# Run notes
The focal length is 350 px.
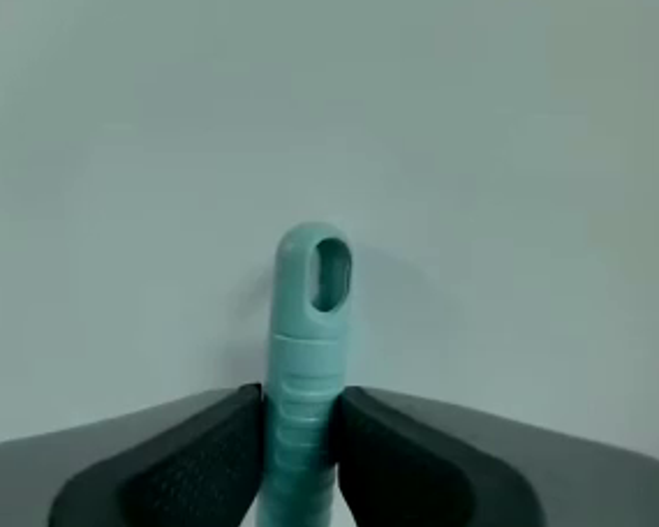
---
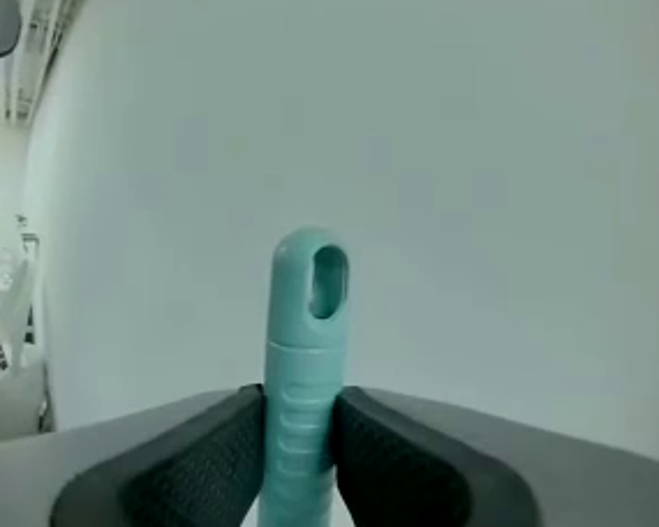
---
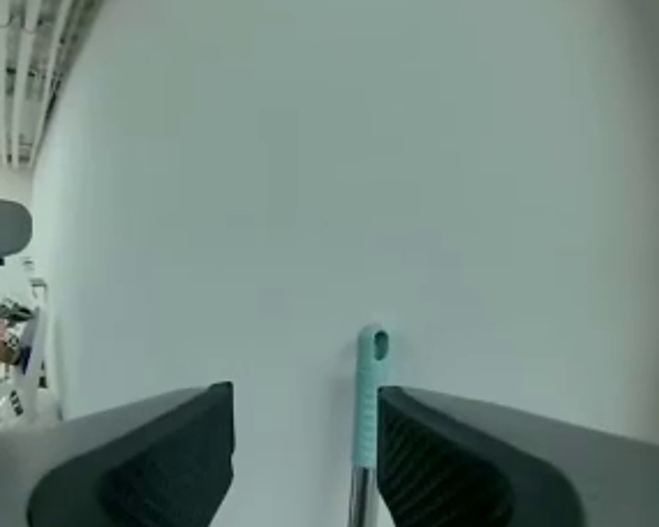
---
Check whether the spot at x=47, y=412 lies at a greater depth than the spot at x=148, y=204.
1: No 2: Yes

2: Yes

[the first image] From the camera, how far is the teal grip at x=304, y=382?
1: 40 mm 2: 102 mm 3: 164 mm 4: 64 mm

2: 102 mm

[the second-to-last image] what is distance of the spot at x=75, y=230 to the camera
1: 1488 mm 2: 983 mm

2: 983 mm

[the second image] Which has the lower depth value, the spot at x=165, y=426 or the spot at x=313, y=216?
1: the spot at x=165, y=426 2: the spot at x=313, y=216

1: the spot at x=165, y=426

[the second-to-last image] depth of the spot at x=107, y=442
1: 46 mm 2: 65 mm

2: 65 mm

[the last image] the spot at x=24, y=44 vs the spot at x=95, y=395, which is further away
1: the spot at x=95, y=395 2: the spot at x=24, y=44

2: the spot at x=24, y=44

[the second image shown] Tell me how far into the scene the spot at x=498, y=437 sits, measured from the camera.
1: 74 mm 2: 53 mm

1: 74 mm

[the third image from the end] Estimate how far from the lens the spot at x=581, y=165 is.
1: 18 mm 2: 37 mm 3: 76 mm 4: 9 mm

3: 76 mm

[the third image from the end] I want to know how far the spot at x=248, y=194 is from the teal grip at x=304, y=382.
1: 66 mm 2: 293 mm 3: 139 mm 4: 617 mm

1: 66 mm

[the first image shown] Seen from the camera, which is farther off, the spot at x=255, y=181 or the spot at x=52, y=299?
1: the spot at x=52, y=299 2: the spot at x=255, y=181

1: the spot at x=52, y=299

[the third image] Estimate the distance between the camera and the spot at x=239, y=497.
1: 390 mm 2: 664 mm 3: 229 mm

1: 390 mm

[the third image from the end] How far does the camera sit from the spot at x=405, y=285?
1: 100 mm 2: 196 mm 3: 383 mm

1: 100 mm

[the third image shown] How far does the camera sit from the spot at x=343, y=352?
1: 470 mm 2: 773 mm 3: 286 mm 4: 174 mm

3: 286 mm

